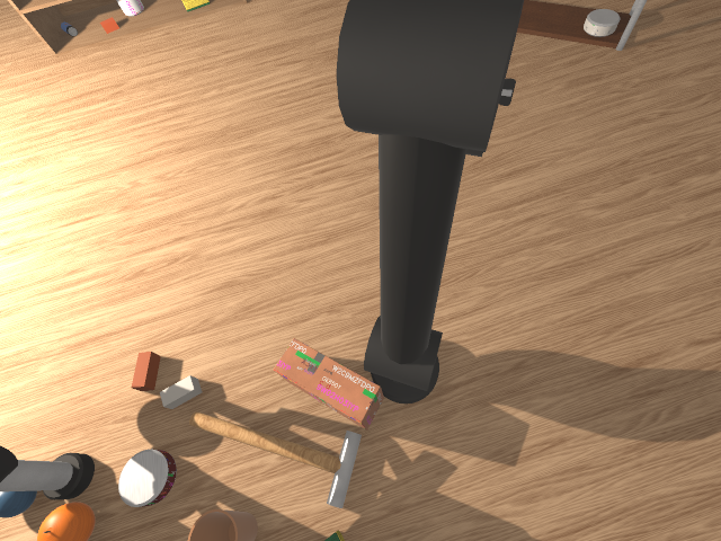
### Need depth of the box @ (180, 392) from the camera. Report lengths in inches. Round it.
Roughly 27 inches

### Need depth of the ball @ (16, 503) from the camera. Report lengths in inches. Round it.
Roughly 24 inches

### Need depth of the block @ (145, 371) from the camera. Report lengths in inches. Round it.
Roughly 28 inches

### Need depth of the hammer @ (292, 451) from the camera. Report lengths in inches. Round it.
Roughly 25 inches

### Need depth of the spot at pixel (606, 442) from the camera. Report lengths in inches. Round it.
Roughly 24 inches

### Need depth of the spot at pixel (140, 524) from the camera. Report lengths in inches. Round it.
Roughly 24 inches

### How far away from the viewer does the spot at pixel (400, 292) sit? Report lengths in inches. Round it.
Roughly 16 inches

